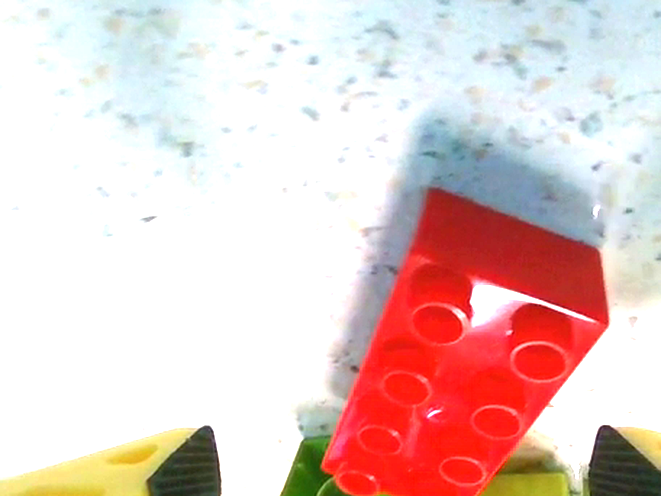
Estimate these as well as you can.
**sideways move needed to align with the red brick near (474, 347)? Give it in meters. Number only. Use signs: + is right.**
0.011

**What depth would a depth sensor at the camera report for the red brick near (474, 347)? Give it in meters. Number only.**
0.090

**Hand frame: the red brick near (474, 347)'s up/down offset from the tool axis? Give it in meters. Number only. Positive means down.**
-0.018

